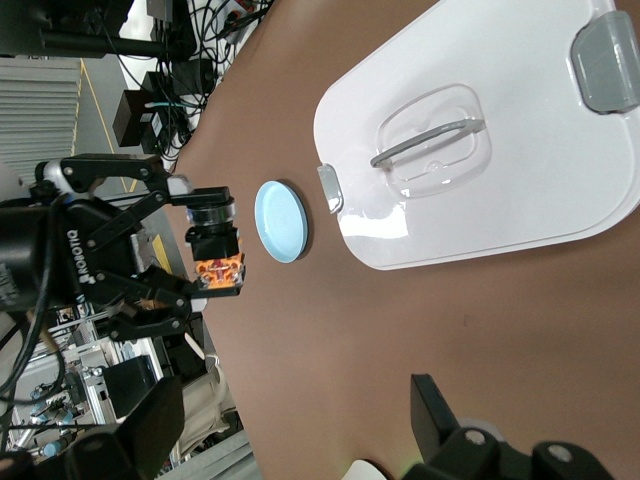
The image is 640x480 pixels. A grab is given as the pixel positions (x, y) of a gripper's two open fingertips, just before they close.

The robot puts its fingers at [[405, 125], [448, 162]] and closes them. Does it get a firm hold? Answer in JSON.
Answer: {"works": true}

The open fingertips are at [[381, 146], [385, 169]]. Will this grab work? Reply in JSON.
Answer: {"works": false, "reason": "off_balance"}

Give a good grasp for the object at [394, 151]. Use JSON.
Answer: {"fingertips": [[418, 130], [426, 157]]}

